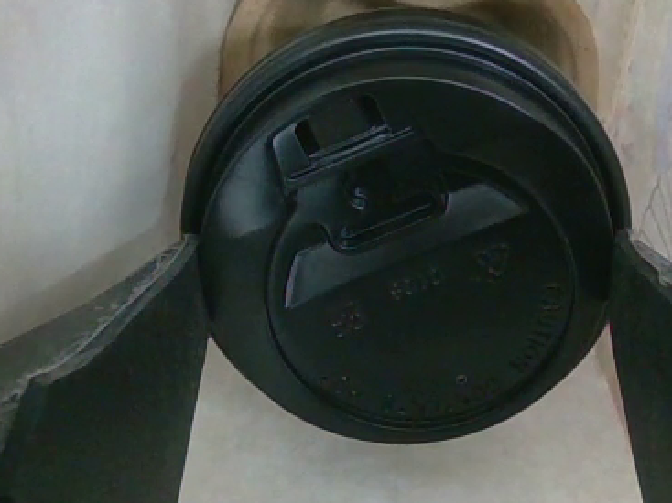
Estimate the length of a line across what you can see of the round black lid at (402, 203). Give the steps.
Actual size ≈ 8.4 cm
Endpoints: (351, 19), (467, 433)
Size in the image = √((467 − 351)² + (433 − 19)²) = 430 px
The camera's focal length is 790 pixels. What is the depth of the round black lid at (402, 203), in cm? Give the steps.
Depth = focal length × actual size / size in the image = 790 × 8.4 / 430 = 15.4 cm
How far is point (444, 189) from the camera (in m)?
0.140
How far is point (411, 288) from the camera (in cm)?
14.6
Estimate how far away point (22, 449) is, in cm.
7.5
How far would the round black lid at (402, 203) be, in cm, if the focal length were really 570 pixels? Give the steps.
Depth = focal length × actual size / size in the image = 570 × 8.4 / 430 = 11.1 cm
